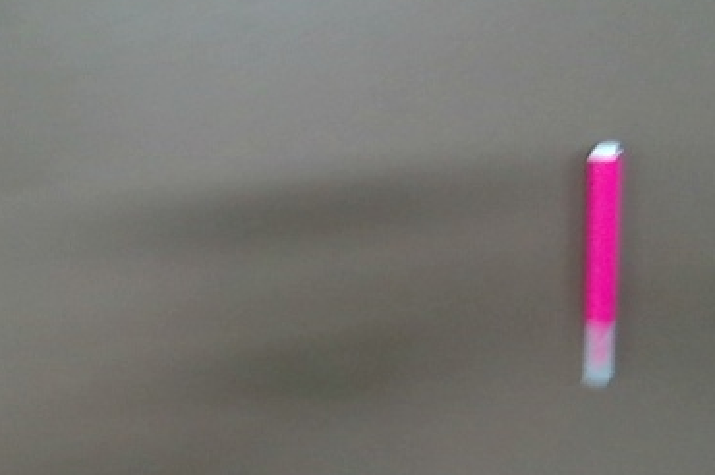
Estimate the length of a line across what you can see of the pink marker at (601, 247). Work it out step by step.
Actual size ≈ 13.8 cm
Endpoints: (597, 387), (605, 142)
Size in the image = sqrt((605 - 597)^2 + (387 - 142)^2) = 245 px
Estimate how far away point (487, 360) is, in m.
0.422
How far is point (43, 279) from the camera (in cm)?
40.0
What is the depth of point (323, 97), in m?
0.373
